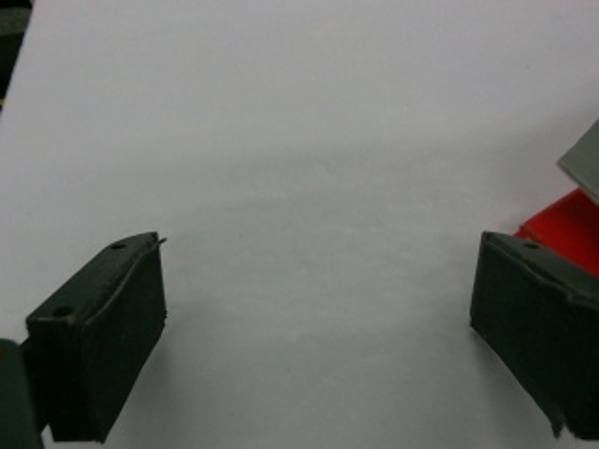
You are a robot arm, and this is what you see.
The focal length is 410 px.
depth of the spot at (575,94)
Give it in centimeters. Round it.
15cm

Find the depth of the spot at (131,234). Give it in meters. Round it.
0.12m

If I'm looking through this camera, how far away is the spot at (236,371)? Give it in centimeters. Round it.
10cm

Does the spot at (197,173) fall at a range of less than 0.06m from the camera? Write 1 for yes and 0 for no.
0

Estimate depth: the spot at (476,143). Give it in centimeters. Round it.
14cm

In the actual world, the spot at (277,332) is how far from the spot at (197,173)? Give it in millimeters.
60mm

